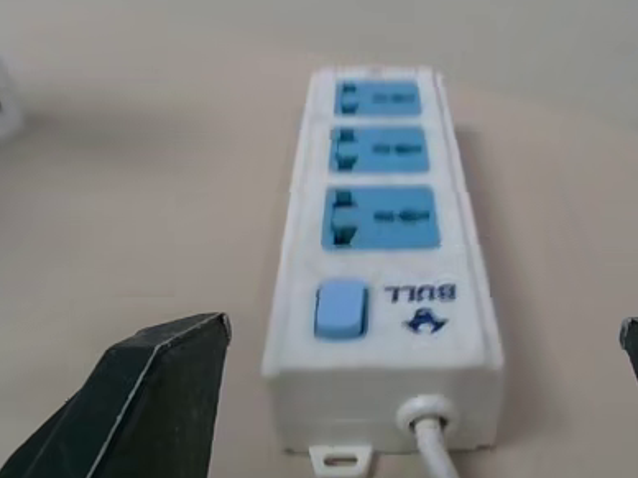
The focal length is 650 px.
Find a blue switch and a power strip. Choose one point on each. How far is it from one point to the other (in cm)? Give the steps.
Blue switch: at (342, 296), depth ≈ 16.9 cm
Power strip: at (382, 324), depth ≈ 16.4 cm
Gap across the image ≈ 1.2 cm
Depth gap = 16.9 − 16.4 = 0.5 cm
Straight-line distance = √(gap across the image² + depth gap²) = √(1.2² + 0.5²) = 1.3 cm
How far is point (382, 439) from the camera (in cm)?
17.2
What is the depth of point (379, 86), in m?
0.277
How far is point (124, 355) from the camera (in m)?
0.074
